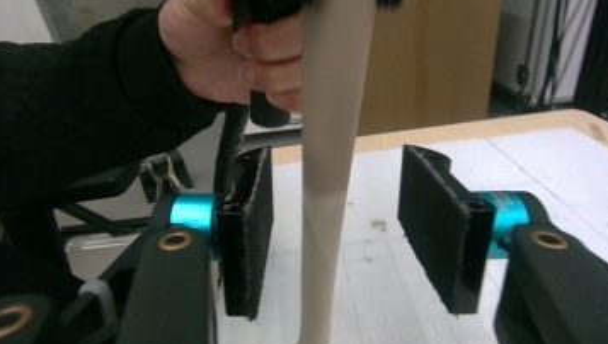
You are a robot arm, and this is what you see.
How much extra distance from the camera does the point at [457, 145] have compared with the point at [298, 300] (m)? 0.218 meters
How much extra distance from the camera does the point at [375, 150] have compared with the point at [87, 116] (m)? 0.316 meters
What is the depth value of the point at [503, 179] (m)? 0.463 meters
From the camera, how far is the point at [384, 203] (m)? 0.448 meters
Is the separation between the point at [574, 184] and the camera under 0.69 meters? Answer yes or no. yes
Report the point-to-point distance between the point at [574, 184] and the point at [375, 150]. Answer in m. 0.258 meters
Measure how far the point at [457, 145] and the point at [298, 300] are from each other. Answer in m. 0.355 meters
Estimate the true distance between the point at [87, 116] and the point at [384, 203]. Answer in m. 0.322 meters
